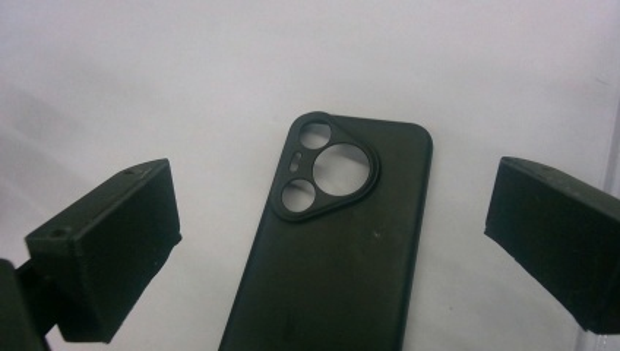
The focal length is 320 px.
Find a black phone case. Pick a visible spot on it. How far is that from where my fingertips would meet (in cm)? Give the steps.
Where the fingertips would meet: pixel (334, 199), depth: about 11.2 cm
Black phone case: pixel (322, 300), depth: about 13.6 cm
Ahead = object depth - fingertip depth = 13.6 - 11.2 = 2.4 cm
Right of the fingertips: about -0.3 cm
Down from the fingertips: about 4.5 cm
Total distance = sqrt(ahead^2 + right^2 + down^2) = sqrt(2.4^2 + (-0.3)^2 + 4.5^2) = 5.1 cm
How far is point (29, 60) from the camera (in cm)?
29.2
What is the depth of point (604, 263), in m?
0.06
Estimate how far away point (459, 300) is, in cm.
13.2
